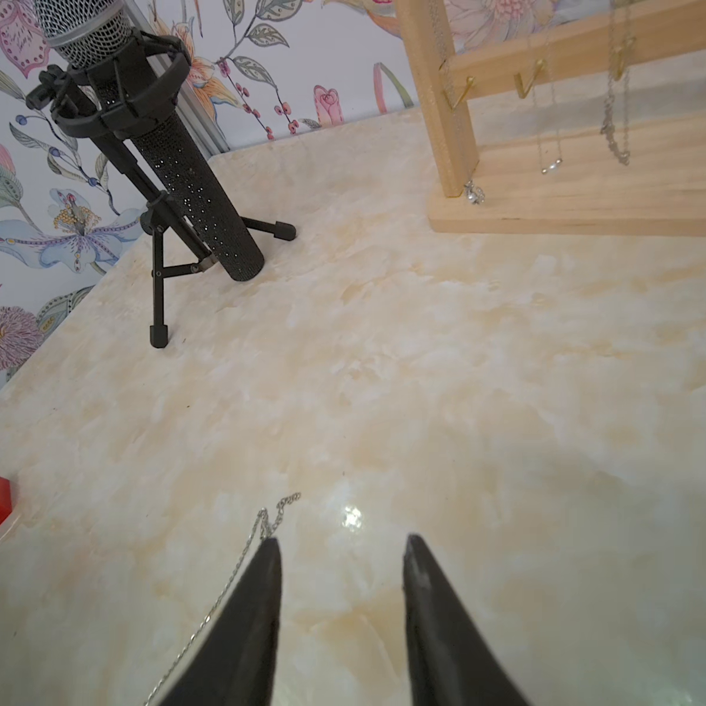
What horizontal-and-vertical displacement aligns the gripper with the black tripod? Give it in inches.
The offset is 5.0 inches to the left and 1.3 inches up.
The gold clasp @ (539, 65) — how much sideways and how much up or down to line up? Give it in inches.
4.2 inches to the right and 4.6 inches up, then it's aligned.
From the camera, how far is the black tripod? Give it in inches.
I'd estimate 13.0 inches.
